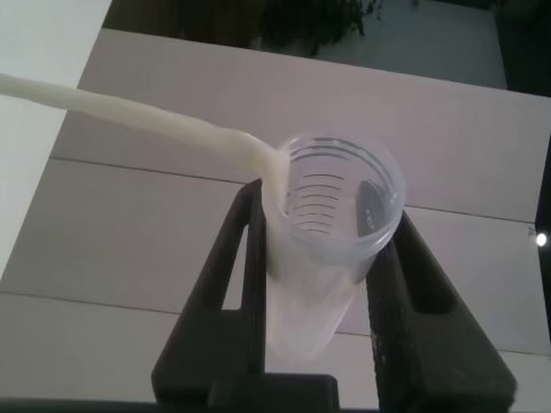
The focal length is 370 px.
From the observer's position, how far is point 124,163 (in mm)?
1104

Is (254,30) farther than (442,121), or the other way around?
(254,30)

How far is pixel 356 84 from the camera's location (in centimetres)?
118.6

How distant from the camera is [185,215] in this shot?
1072mm

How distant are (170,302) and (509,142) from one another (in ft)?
3.965

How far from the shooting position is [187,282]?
1.012 meters

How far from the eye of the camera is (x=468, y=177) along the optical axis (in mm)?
1232

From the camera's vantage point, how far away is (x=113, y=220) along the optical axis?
41.17 inches

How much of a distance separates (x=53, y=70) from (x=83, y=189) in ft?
2.736

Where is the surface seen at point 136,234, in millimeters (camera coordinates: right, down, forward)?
(-387, 78, 1039)

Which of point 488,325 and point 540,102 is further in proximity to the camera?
point 540,102

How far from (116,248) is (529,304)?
127.6 centimetres

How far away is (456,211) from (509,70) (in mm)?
2905

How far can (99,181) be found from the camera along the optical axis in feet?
3.535

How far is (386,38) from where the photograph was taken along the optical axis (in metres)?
3.324

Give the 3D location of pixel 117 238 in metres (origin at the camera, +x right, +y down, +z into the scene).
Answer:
(-0.435, 0.087, 1.032)

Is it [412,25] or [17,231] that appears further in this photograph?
[412,25]
